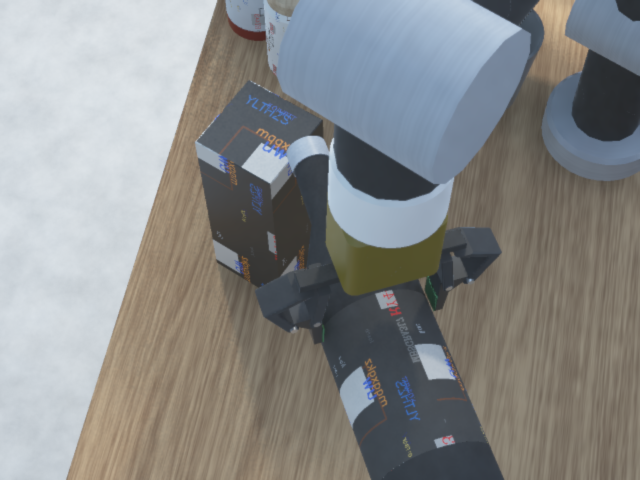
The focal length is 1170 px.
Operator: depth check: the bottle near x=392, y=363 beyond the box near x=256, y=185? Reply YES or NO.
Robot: NO.
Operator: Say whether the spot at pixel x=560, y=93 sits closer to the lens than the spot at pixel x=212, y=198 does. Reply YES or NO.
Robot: NO.
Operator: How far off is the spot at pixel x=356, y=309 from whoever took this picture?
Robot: In camera coordinates, the spot at pixel x=356, y=309 has a depth of 743 mm.
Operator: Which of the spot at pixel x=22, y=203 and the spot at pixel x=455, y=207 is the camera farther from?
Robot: Seen from the camera, of the spot at pixel x=22, y=203 and the spot at pixel x=455, y=207 the further one is the spot at pixel x=22, y=203.
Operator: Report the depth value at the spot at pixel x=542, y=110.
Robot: The depth at the spot at pixel x=542, y=110 is 1135 mm.
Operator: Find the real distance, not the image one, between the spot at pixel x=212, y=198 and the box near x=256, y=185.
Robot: The direct distance between the spot at pixel x=212, y=198 and the box near x=256, y=185 works out to 78 mm.
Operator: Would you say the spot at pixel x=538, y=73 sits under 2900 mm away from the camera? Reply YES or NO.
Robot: YES.
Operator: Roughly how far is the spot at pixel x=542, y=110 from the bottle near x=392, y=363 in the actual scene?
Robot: Measured in 3D, the distance from the spot at pixel x=542, y=110 to the bottle near x=392, y=363 is 493 mm.
